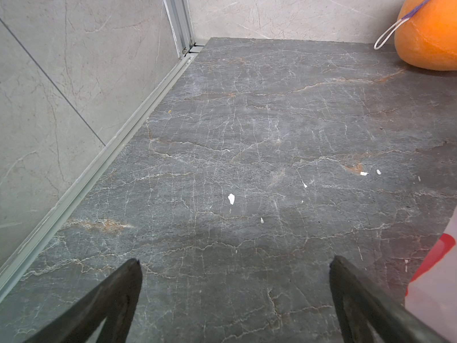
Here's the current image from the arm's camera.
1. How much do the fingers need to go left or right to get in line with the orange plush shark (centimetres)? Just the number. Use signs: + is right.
24.7
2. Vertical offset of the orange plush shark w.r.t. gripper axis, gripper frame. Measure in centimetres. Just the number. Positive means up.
11.3
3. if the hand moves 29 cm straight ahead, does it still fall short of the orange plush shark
No.
